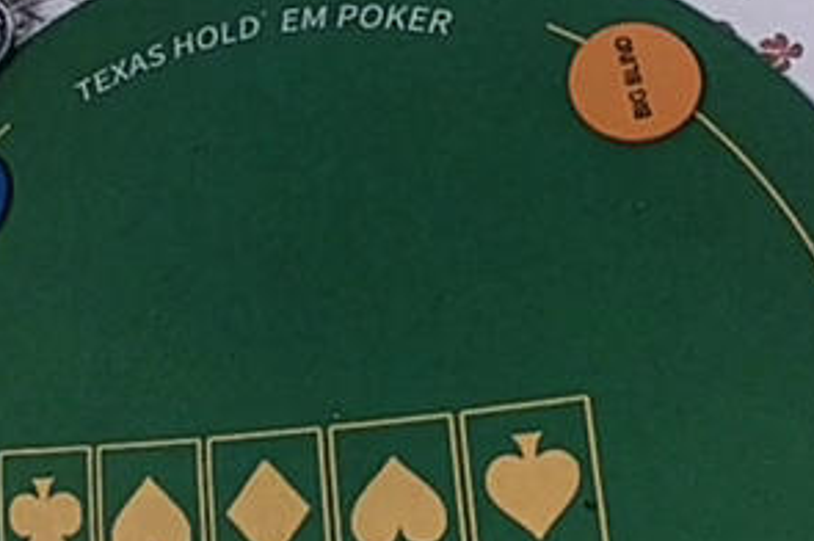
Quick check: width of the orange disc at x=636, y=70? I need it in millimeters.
49 mm
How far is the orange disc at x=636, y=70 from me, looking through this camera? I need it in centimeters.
34.3 cm
